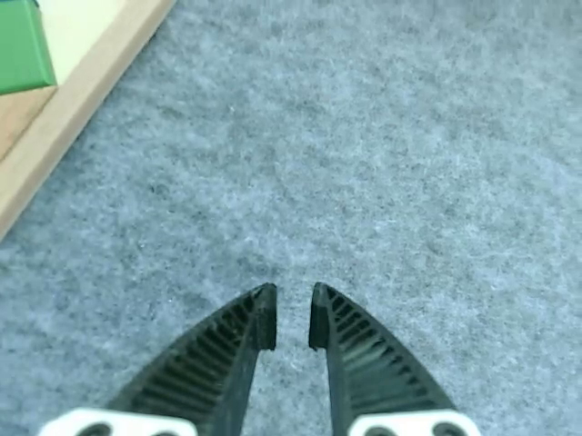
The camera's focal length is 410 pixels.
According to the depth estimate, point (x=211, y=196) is 149mm from the camera.
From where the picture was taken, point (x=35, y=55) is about 138mm away.
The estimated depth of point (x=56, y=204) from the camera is 138mm.
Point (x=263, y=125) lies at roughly 159mm from the camera.
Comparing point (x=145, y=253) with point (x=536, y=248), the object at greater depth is point (x=536, y=248).
